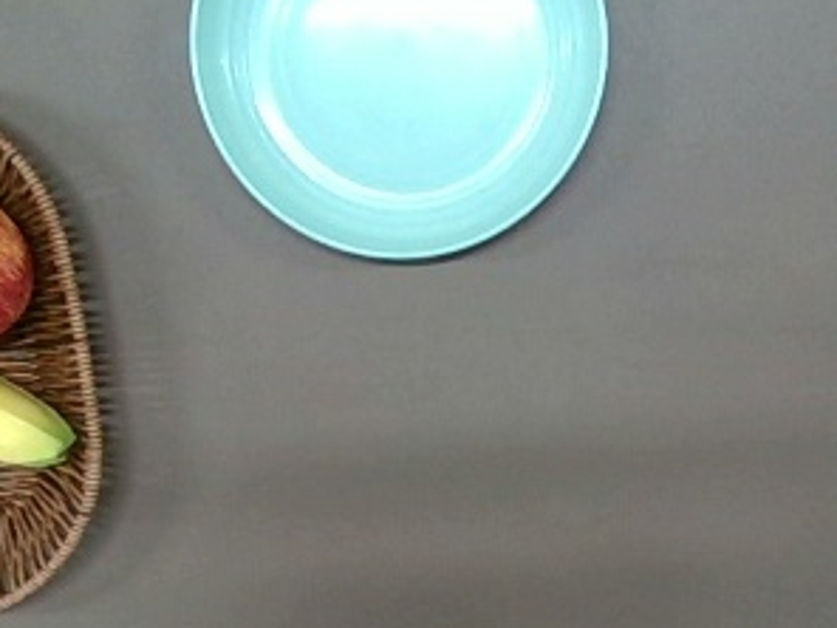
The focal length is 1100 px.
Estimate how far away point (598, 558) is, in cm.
59.0
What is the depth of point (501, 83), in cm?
53.5
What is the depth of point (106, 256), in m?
0.56
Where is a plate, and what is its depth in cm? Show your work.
Location: (397, 7)
Edge pixels: (190, 42), (606, 42)
Span in the image = 606 − 190 = 416 px
Actual span ≈ 19.7 cm
Distance = focal length × actual span ÷ span in the image = 1100 × 19.7 ÷ 416 = 52.1 cm
